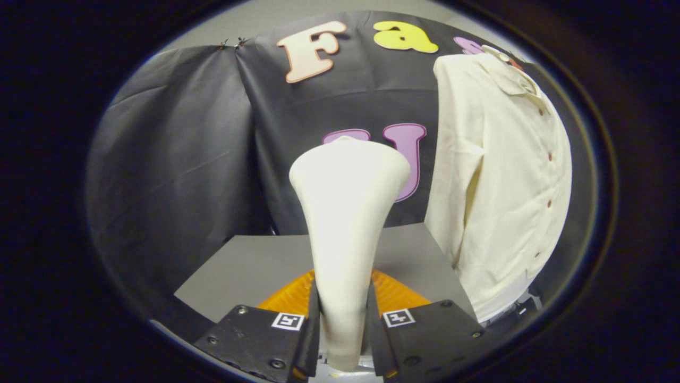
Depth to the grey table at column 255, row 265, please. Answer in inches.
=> 11.7 in
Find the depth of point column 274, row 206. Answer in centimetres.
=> 56.4 cm
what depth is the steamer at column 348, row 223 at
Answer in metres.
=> 0.108 m
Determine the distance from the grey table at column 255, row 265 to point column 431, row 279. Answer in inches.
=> 12.8 in
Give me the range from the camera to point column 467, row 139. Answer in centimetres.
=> 15.6 cm
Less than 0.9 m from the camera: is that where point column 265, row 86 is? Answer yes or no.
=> yes
